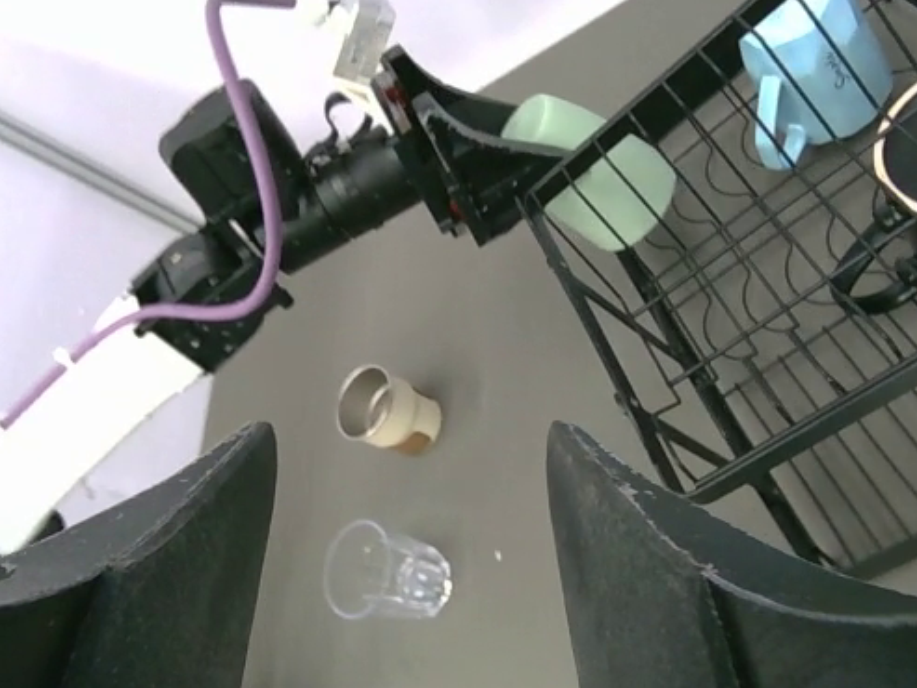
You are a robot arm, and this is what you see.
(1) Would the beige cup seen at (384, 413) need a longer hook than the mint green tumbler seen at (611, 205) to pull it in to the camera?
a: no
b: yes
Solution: b: yes
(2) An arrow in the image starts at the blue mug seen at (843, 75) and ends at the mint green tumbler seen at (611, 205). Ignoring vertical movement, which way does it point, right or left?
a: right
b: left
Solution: b: left
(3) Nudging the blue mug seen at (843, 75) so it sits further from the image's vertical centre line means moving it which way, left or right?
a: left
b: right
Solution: b: right
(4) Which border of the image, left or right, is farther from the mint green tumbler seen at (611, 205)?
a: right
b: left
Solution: b: left
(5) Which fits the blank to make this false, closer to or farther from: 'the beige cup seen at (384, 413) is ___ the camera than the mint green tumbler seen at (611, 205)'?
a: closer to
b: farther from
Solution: a: closer to
